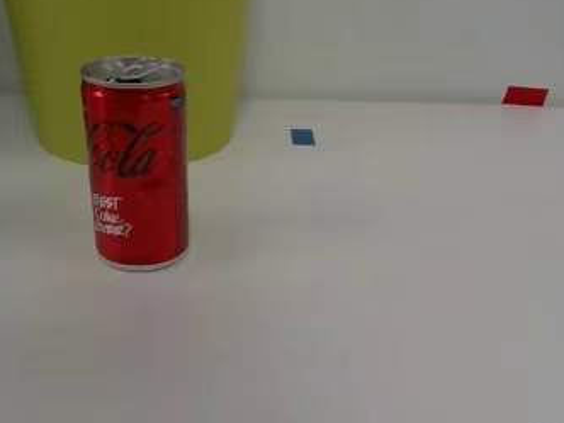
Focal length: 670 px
Does a 3.3 cm opening suffice to grasp the red can across its width?
no
From the image, estimate how long the red can really is. Measure in cm. Use a full sentence.
Along its longest axis, the red can measures 11.0 cm.
Please tell me the depth of the red can as seen from the camera. Measure in cm. Use a full sentence.
The depth of the red can is 32.8 cm.
